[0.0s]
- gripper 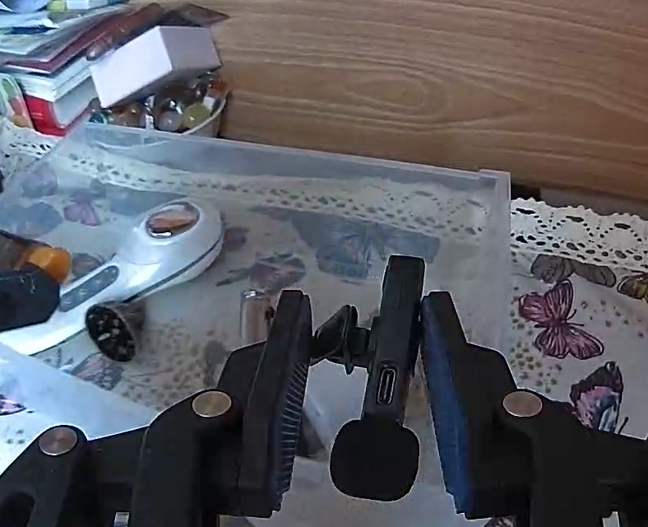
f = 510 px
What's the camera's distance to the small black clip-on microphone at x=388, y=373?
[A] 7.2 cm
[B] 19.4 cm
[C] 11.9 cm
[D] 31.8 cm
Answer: [C] 11.9 cm
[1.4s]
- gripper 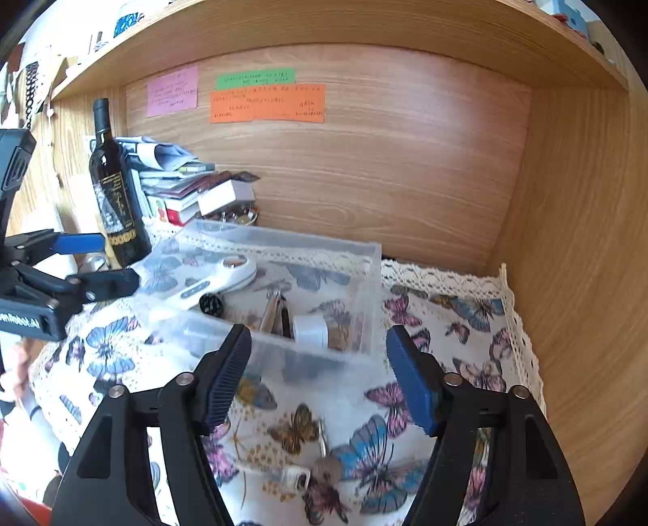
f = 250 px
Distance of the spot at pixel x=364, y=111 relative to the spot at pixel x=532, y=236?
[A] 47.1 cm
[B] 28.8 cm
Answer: [B] 28.8 cm
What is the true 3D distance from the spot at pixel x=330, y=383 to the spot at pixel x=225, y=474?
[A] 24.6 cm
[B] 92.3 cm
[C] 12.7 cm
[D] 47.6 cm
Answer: [C] 12.7 cm
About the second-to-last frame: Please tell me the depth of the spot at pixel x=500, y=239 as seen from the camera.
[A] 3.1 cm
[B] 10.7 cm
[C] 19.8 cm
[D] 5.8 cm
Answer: [C] 19.8 cm
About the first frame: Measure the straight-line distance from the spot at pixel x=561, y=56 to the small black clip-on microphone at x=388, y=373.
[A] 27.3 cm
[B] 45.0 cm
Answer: [A] 27.3 cm
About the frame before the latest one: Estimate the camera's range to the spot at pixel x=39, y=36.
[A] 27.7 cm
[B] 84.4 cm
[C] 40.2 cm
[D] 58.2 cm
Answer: [A] 27.7 cm
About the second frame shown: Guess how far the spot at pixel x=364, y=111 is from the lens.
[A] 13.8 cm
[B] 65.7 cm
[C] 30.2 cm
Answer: [C] 30.2 cm
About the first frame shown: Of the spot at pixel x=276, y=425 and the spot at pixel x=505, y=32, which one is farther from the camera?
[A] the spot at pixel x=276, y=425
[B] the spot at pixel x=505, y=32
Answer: [B] the spot at pixel x=505, y=32
